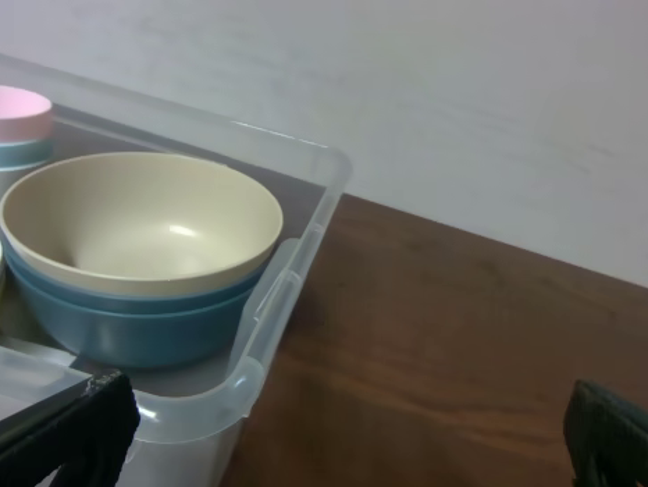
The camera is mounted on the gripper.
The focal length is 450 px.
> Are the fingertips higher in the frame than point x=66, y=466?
Yep.
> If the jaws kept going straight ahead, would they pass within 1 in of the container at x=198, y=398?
nope
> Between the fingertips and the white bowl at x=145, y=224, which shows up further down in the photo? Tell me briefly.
The fingertips are further down in the photo.
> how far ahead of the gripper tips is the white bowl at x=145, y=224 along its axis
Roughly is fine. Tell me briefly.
That'd be 10 in.
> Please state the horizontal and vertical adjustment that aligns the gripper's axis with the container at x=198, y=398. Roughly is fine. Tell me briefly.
Go 2 in to the left and 1 in down.
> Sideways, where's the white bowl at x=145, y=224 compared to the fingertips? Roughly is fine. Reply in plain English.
Roughly 6 in to the left for the white bowl at x=145, y=224.
